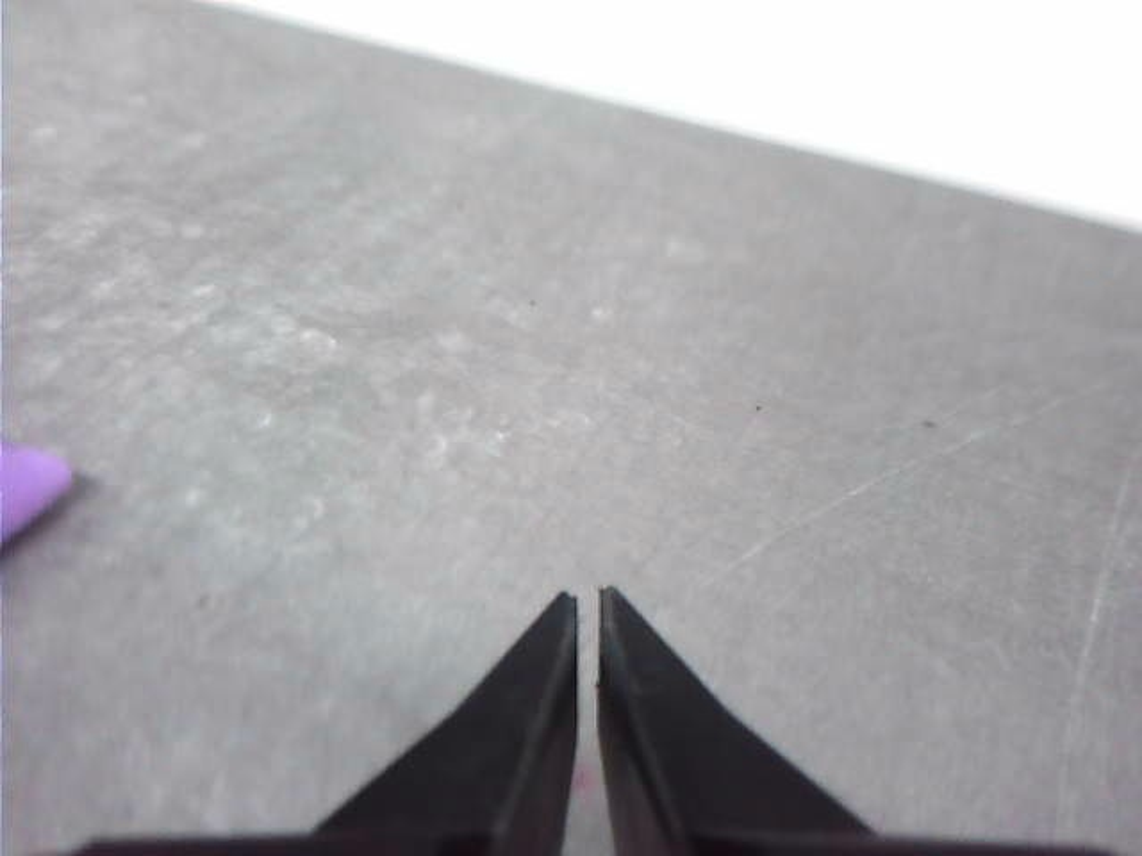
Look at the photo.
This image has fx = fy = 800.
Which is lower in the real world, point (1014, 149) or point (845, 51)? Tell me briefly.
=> Point (1014, 149) is lower.
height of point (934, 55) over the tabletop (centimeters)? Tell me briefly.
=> Its height is 8.4 centimetres.
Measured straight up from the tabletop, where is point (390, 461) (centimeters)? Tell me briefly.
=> Its height is 0.0 centimetres.
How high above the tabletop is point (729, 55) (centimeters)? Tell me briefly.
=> It's 5.4 centimetres up.
